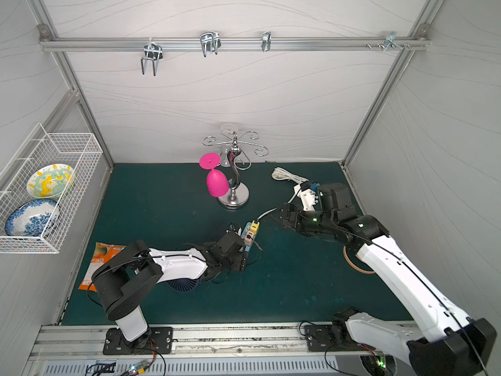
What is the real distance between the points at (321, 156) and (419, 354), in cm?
94.8
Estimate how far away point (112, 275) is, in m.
0.480
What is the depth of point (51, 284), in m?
0.822
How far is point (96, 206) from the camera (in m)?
1.134
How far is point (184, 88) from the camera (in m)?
0.972
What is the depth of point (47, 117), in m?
0.821
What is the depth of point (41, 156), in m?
0.744
